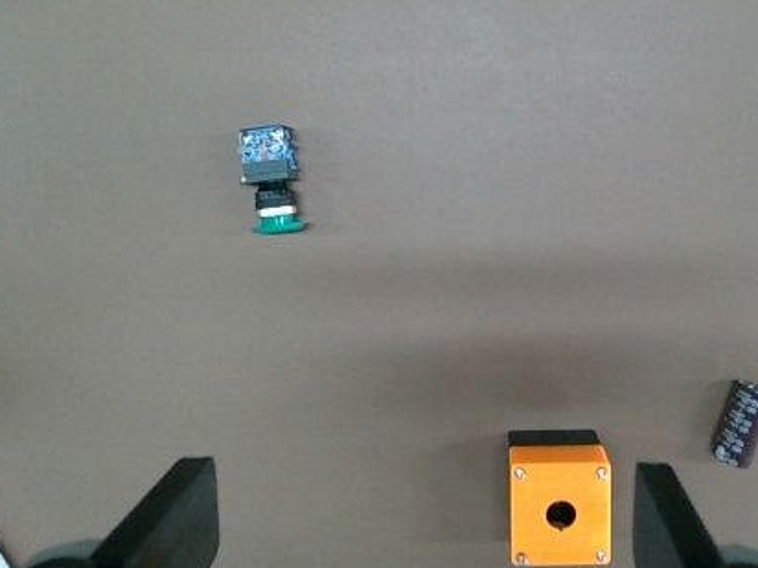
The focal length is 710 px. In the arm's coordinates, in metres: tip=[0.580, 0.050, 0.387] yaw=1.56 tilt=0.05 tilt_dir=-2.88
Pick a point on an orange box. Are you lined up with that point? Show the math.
Orange box: at (558, 467)
Going straight down, the gripper lands at: (467, 263)
Error right in the picture ≈ 0.065 m
Error up in the picture ≈ -0.142 m
Picture right, in the arm's axes = (cos(yaw), sin(yaw)) = (cos(1.56), sin(1.56)) = (0.011, 1.000)
Picture up, in the arm's axes = (-sin(yaw), cos(yaw)) = (-1.000, 0.011)
Move = error right × picture right + error up × picture up = 0.065 × (0.011, 1.000) + (-0.142) × (-1.000, 0.011) = (0.143, 0.063) m
Target = tip + move = (0.580, 0.050) + (0.143, 0.063) = (0.723, 0.113) m
Distance to move = √(0.143² + 0.063²) = 0.156 m
Lined up (within 0.02 m)? 0.156 ≥ 0.02, so no
